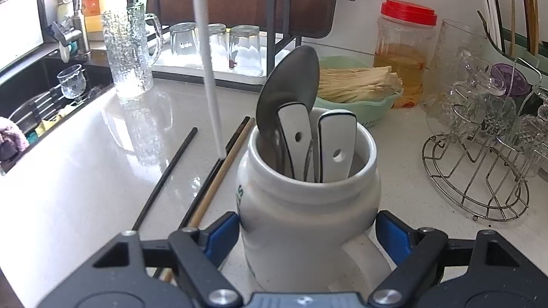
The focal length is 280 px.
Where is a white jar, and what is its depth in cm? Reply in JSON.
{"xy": [302, 232], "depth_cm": 11.2}
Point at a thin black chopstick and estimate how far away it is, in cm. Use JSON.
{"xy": [166, 173], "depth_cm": 28.3}
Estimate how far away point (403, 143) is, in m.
0.365
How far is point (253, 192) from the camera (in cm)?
11.7
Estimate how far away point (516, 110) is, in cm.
27.6
